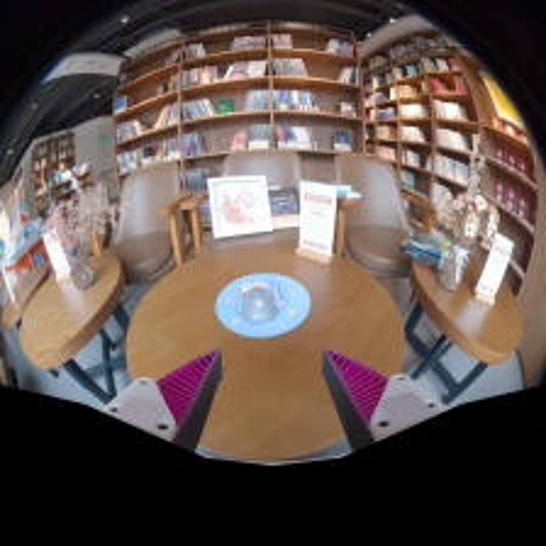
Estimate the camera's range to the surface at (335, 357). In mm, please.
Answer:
137 millimetres
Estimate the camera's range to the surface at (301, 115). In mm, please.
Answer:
1626 millimetres
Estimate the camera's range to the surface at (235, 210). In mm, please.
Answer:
970 millimetres
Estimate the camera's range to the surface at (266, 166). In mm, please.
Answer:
1082 millimetres
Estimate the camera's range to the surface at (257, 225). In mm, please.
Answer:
1011 millimetres
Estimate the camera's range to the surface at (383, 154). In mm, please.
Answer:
2795 millimetres
